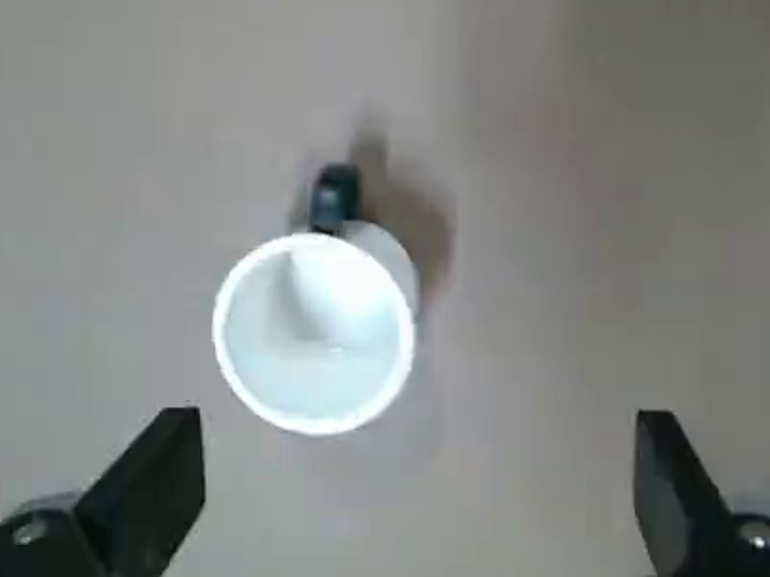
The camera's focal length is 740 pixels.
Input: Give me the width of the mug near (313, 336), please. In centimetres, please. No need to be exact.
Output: Approx. 12 cm
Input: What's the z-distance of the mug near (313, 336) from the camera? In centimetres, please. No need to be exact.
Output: Approx. 43 cm
